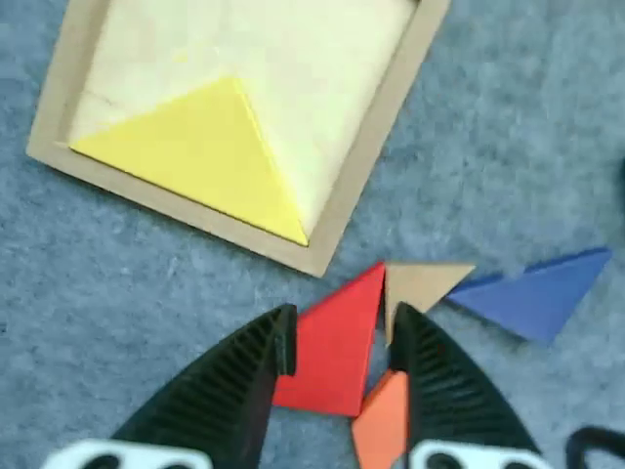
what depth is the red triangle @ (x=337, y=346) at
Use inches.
around 6.9 in
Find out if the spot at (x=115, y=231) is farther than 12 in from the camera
no
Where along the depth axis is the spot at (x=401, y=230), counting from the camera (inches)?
around 6.8 in
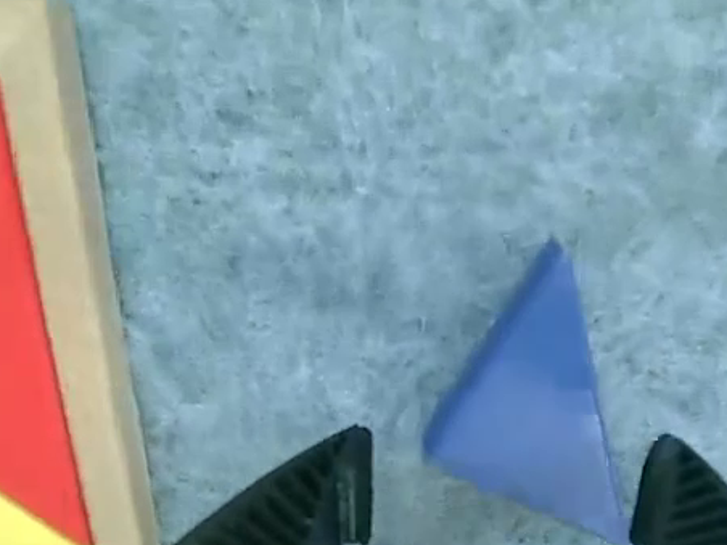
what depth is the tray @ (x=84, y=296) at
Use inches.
around 5.2 in
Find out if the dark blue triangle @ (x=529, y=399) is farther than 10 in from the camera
no
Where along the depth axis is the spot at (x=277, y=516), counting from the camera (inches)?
around 3.9 in
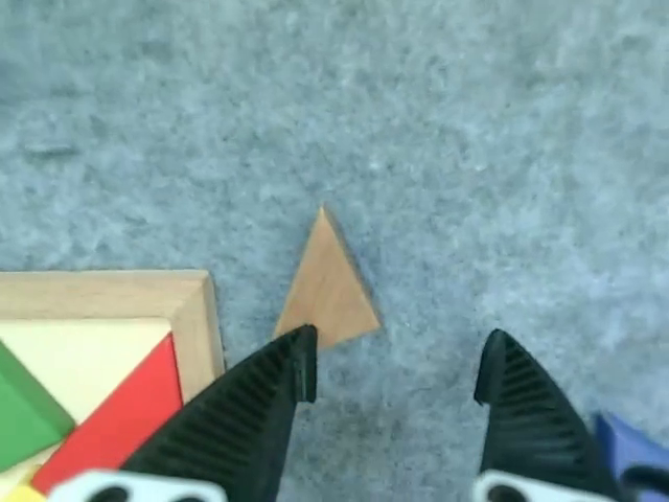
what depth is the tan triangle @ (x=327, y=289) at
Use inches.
around 4.9 in
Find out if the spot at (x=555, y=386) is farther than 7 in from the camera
no
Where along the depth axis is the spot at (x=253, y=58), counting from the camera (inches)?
around 4.2 in
